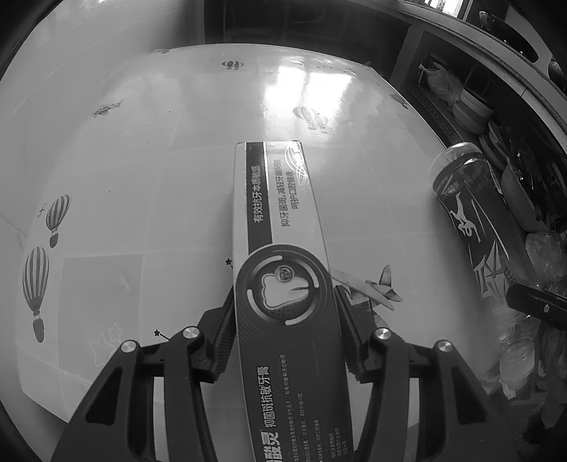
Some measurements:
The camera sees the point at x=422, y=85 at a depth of 66.2 centimetres.
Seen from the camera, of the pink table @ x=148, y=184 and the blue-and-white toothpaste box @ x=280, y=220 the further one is the pink table.
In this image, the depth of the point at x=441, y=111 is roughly 57.6 centimetres.
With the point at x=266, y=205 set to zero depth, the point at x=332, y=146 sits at 9.9 centimetres.
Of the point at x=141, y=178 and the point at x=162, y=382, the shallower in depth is the point at x=162, y=382.
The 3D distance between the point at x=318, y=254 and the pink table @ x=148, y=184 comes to 15.5 centimetres.
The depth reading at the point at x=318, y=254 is 9.0 centimetres.
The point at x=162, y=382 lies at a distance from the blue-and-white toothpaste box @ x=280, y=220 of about 12.0 centimetres.
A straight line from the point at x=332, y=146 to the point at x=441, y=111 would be 79.6 centimetres long.
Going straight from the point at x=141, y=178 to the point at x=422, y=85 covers 112.5 centimetres.
